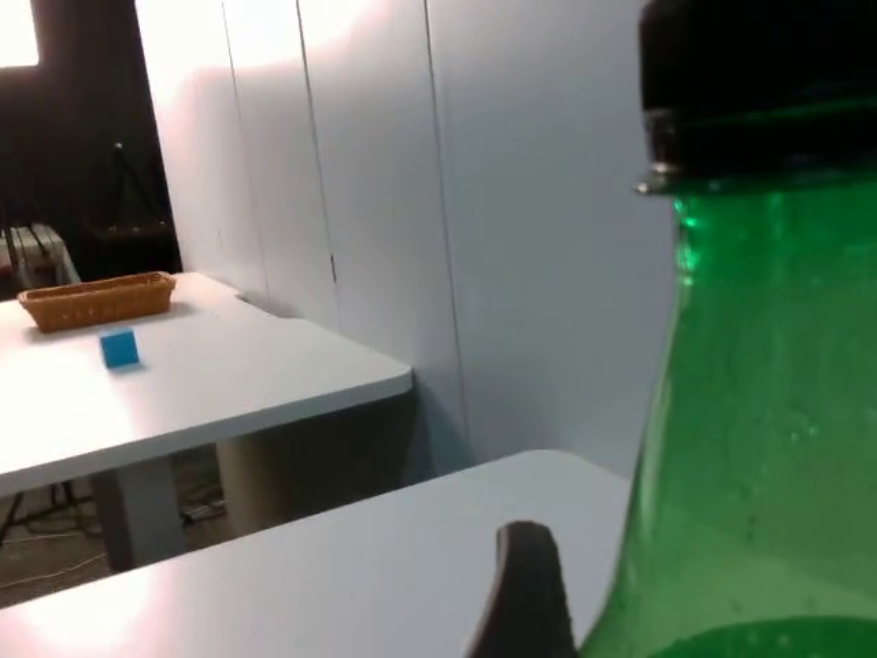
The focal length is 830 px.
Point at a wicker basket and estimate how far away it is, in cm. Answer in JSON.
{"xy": [100, 300], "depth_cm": 167.5}
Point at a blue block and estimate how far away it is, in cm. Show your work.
Location: (118, 350)
Edge pixels: (116, 331), (122, 364)
Apparent size = √((122 − 116)² + (364 − 331)²) = 34 px
Real size ≈ 5.4 cm
Distance = focal length × real size / apparent size = 830 × 5.4 / 34 = 131.8 cm
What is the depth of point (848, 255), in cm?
9.6
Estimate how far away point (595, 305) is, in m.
0.71
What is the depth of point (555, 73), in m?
0.70
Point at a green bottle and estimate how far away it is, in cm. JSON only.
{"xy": [747, 454], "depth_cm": 10.6}
